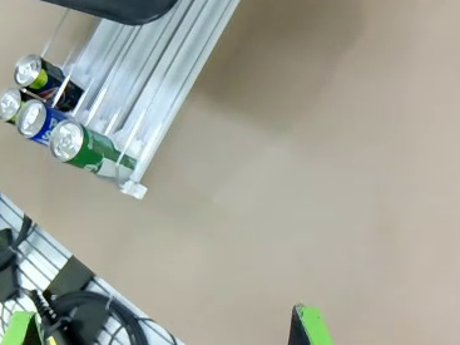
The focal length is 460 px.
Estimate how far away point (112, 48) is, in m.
0.706
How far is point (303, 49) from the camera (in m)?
0.575
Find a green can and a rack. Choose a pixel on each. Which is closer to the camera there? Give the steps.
Green can: pixel (78, 146), depth ~ 52.3 cm
Rack: pixel (137, 73), depth ~ 67.4 cm
Compare the depths: 52.3 < 67.4
Closer to the camera: green can
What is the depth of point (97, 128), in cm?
68.4
